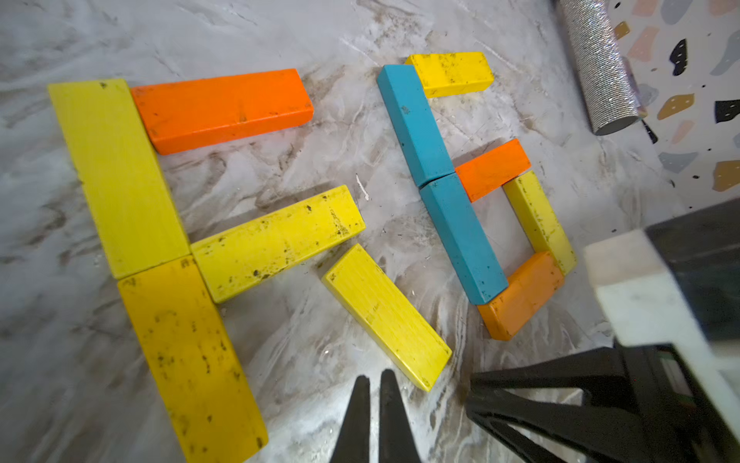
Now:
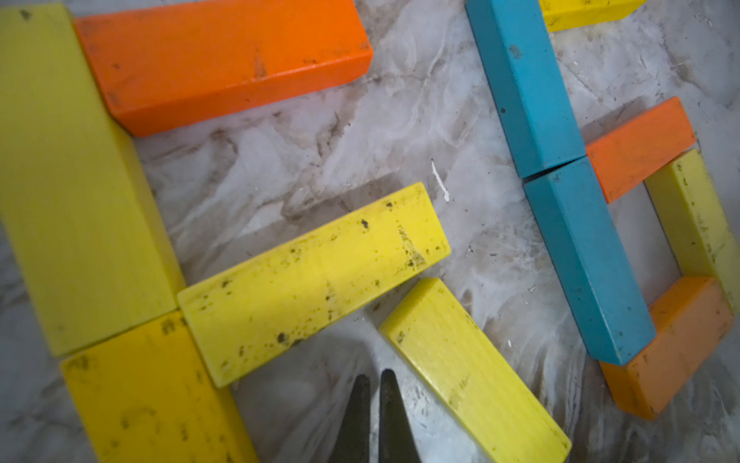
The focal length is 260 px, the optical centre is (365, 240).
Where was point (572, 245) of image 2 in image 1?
[448, 226]
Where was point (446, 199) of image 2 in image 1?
[367, 199]
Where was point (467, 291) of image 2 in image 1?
[382, 257]
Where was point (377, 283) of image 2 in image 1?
[317, 243]
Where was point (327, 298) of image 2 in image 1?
[285, 250]
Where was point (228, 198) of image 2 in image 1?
[220, 194]
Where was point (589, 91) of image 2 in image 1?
[463, 134]
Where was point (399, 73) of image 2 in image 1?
[333, 120]
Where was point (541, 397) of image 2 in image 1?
[437, 329]
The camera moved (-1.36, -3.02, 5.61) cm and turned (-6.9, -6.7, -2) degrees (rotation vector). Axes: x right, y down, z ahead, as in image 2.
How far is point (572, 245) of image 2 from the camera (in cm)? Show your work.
Same point in image 1: (448, 226)
Lens distortion: small
With the camera's turn undone = (448, 226) rotated by (6.9, 6.7, 2) degrees = (485, 196)
Shift in x = 485 - 572 = -87 px
Pixels from centre = 485 - 365 = 120 px
Depth = (focal length * move right - pixels from centre * move ahead) / shift = (260 * (-1.36) - 120 * 5.61) / (-87) = (-353.6 - 673.2) / (-87) = -1026.8 / (-87) = 11.8 cm
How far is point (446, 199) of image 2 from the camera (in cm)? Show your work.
Same point in image 1: (367, 199)
Lens distortion: small
With the camera's turn undone = (367, 199) rotated by (6.9, 6.7, 2) degrees = (400, 166)
Shift in x = 400 - 446 = -46 px
Pixels from centre = 400 - 365 = 35 px
Depth = (focal length * move right - pixels from centre * move ahead) / shift = (260 * (-1.36) - 35 * 5.61) / (-46) = (-353.6 - 196.35) / (-46) = -549.95 / (-46) = 12.0 cm
